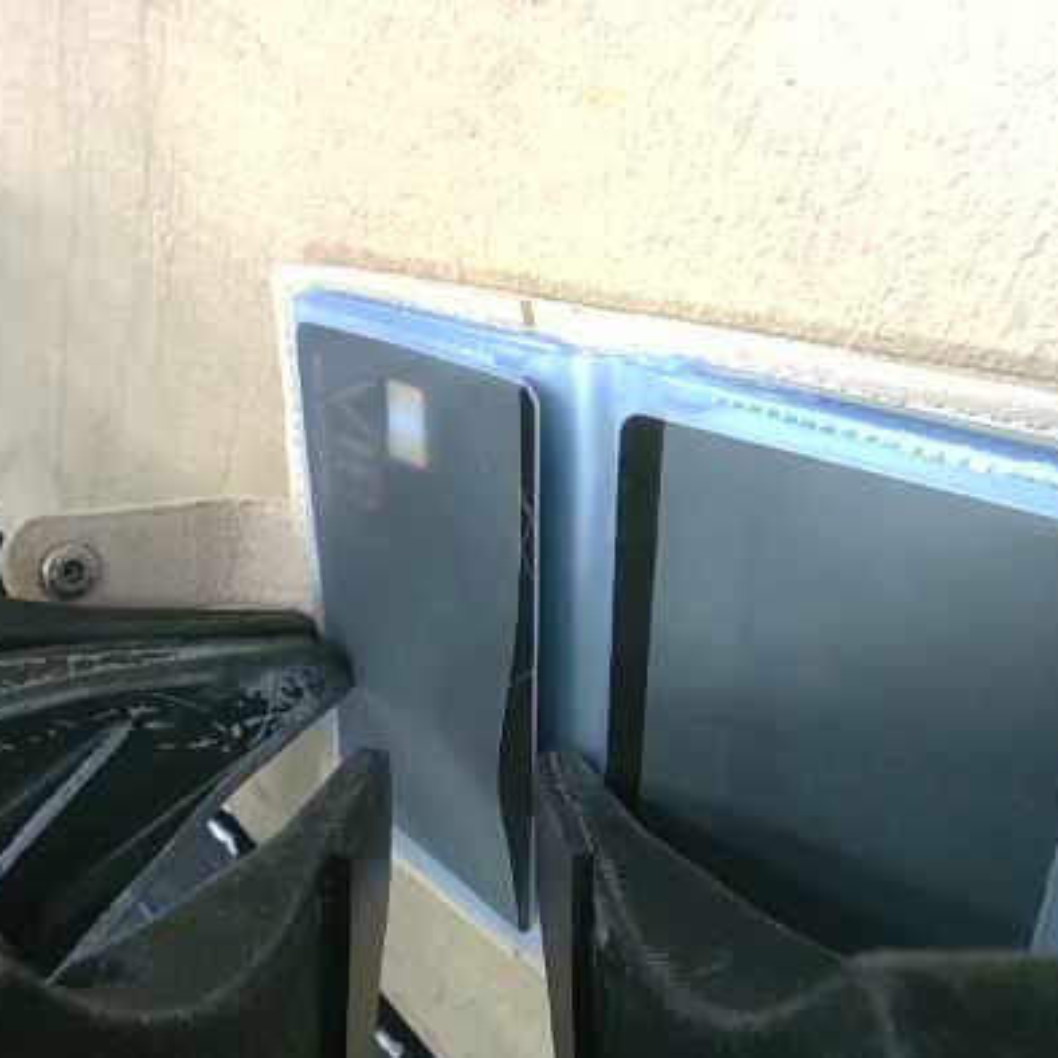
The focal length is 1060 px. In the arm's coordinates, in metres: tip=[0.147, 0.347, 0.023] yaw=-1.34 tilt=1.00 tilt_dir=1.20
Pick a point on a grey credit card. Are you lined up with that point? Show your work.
Grey credit card: at (420, 444)
Spot straight below the gripper: (503, 756)
Gap right in the picture ≈ -0.017 m
Gap up in the picture ≈ 0.043 m
Picture right, in the arm's axes = (cos(yaw), sin(yaw)) = (cos(-1.34), sin(-1.34)) = (0.229, -0.973)
Picture up, in the arm's axes = (-sin(yaw), cos(yaw)) = (0.973, 0.229)
Move = gap right · picture right + gap up · picture up = -0.017 · (0.229, -0.973) + 0.043 · (0.973, 0.229) = (0.038, 0.026) m
New position = tip + move = (0.147, 0.347) + (0.038, 0.026) = (0.185, 0.373) m
Distance to move = √(0.038² + 0.026²) = 0.046 m
Lined up (within 0.02 m)? 0.046 ≥ 0.02, so no
